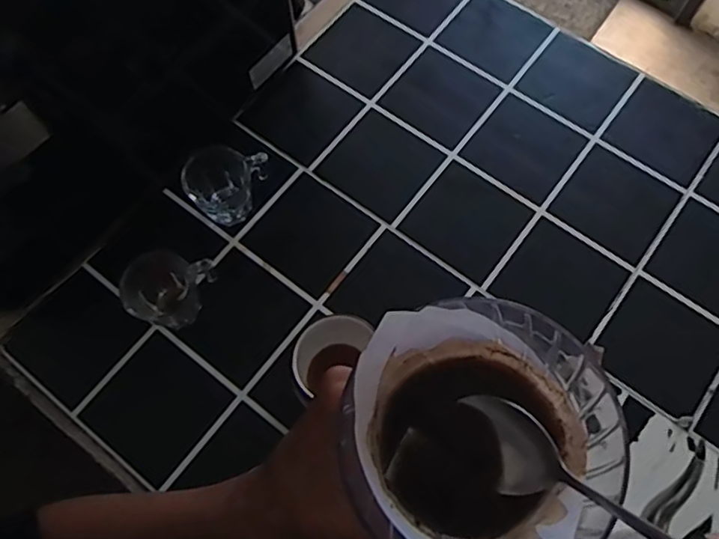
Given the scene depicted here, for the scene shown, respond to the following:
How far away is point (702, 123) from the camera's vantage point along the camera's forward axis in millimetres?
584

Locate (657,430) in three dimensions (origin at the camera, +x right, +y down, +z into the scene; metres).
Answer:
(0.242, 0.131, 0.483)

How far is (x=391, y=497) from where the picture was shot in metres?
0.254

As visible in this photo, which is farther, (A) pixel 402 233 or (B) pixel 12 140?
(A) pixel 402 233

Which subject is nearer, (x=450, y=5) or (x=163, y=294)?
(x=163, y=294)

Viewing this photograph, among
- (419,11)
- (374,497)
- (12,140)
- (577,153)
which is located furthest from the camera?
(419,11)

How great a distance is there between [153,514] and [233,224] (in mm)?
256

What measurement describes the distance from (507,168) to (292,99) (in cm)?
22.4

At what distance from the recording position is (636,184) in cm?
56.4

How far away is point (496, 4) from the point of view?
2.108 ft

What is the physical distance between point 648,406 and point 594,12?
1.677m

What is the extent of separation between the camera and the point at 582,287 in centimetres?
53.1

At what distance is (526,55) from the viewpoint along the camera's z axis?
0.617 metres

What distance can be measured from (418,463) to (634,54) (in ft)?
5.935

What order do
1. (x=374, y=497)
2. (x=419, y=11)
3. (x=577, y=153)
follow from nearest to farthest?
(x=374, y=497) < (x=577, y=153) < (x=419, y=11)

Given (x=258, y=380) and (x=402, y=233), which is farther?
(x=402, y=233)

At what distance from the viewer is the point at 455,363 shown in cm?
28.5

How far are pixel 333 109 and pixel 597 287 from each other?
0.993 ft

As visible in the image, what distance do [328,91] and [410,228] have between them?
6.67 inches

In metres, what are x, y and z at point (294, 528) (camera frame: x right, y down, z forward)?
(-0.034, 0.136, 0.312)

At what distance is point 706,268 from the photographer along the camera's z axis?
0.533m

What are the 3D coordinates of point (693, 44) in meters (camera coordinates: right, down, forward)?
(1.000, -0.675, 1.778)

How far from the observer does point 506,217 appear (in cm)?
55.1
